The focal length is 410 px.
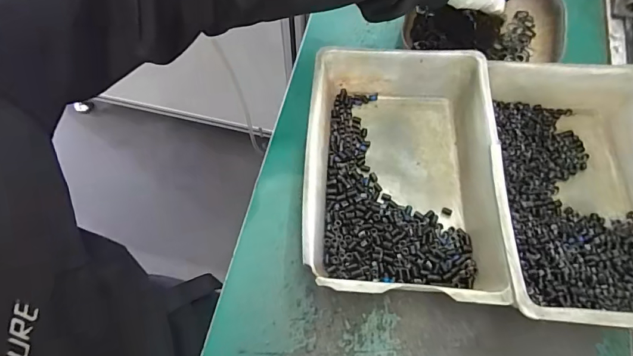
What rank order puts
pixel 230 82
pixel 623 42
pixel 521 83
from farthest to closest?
pixel 230 82
pixel 623 42
pixel 521 83

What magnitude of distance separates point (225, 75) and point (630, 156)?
2.694 ft

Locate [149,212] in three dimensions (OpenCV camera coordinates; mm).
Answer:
(-431, 88, 1063)

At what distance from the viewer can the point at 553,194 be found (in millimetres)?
335

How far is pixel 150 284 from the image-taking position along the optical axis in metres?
0.420

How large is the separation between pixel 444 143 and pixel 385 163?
0.057 meters

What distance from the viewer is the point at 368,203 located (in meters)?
0.331

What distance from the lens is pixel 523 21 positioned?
1.369 feet

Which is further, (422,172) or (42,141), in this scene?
(422,172)

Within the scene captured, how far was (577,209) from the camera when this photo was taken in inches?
13.10

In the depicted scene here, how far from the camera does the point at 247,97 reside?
3.387 ft

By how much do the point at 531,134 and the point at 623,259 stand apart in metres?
0.117

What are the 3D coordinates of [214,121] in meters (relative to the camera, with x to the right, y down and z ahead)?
(-0.278, -0.154, 1.127)

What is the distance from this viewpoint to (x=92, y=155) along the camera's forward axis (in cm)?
108.3

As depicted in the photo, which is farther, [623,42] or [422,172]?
[623,42]

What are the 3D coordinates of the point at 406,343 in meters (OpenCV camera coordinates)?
(0.065, 0.120, 0.300)

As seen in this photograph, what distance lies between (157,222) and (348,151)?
838mm

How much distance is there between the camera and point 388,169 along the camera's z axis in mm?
356

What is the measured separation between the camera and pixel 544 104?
0.370m

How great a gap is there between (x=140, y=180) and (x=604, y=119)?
1023mm

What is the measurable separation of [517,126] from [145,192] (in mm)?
957

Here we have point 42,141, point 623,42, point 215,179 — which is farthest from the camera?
point 215,179

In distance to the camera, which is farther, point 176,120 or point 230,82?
point 176,120
